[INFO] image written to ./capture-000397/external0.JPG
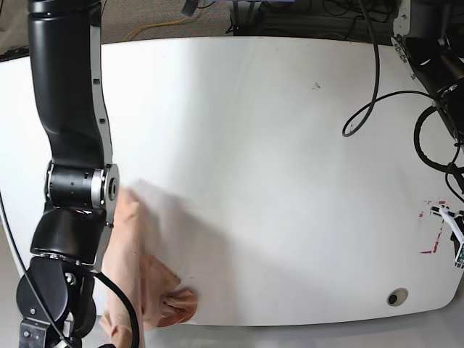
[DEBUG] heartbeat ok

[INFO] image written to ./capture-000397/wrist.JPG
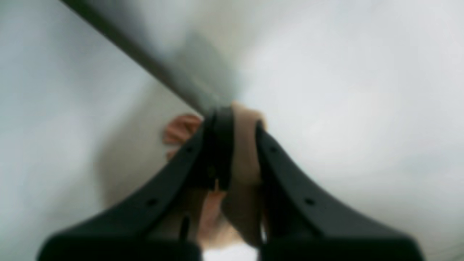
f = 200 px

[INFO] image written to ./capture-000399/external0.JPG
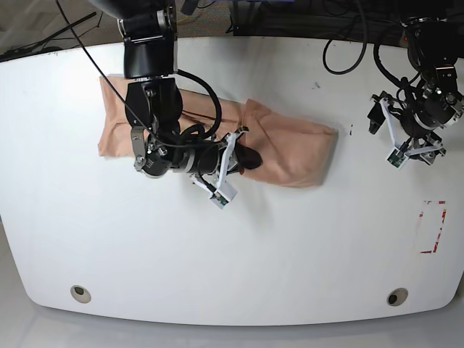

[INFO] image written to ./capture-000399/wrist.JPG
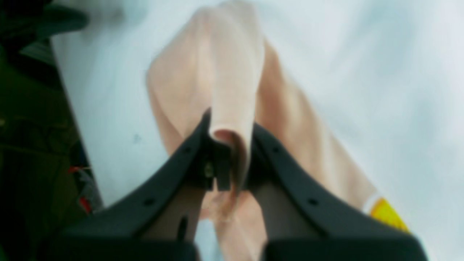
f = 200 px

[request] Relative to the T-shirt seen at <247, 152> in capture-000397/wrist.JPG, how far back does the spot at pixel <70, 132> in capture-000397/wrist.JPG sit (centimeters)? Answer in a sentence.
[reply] The camera's distance to the spot at pixel <70, 132> in capture-000397/wrist.JPG is greater than its distance to the T-shirt seen at <247, 152> in capture-000397/wrist.JPG by 34.6 centimetres.
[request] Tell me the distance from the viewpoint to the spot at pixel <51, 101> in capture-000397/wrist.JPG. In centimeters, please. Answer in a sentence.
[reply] Seen from the camera, the spot at pixel <51, 101> in capture-000397/wrist.JPG lies at a depth of 43.9 centimetres.
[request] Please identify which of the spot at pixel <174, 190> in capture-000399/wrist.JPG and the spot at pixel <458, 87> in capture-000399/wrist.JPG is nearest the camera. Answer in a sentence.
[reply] Comparing how far the spot at pixel <174, 190> in capture-000399/wrist.JPG and the spot at pixel <458, 87> in capture-000399/wrist.JPG are from the camera, the nearer is the spot at pixel <174, 190> in capture-000399/wrist.JPG.
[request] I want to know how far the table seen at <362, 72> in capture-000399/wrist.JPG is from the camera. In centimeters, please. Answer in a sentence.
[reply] The depth of the table seen at <362, 72> in capture-000399/wrist.JPG is 17.0 centimetres.
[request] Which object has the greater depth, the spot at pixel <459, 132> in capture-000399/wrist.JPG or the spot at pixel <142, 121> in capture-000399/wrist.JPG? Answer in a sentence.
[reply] Comparing the spot at pixel <459, 132> in capture-000399/wrist.JPG with the spot at pixel <142, 121> in capture-000399/wrist.JPG, the object at greater depth is the spot at pixel <142, 121> in capture-000399/wrist.JPG.
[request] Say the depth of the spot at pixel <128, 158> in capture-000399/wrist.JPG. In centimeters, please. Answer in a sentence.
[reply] The distance from the camera to the spot at pixel <128, 158> in capture-000399/wrist.JPG is 27.0 centimetres.
